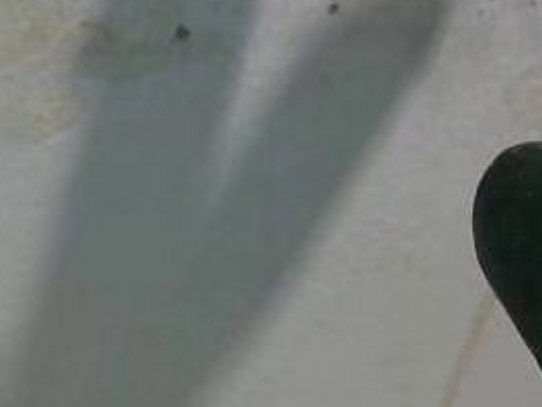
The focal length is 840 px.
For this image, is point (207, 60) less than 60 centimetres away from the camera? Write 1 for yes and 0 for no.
1
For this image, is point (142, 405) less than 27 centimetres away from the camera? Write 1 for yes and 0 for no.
0
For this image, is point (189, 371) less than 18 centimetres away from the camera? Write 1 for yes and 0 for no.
0
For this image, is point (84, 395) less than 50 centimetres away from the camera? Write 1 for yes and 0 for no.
1
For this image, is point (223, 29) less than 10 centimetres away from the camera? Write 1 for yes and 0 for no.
0
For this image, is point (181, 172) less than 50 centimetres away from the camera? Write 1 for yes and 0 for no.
1
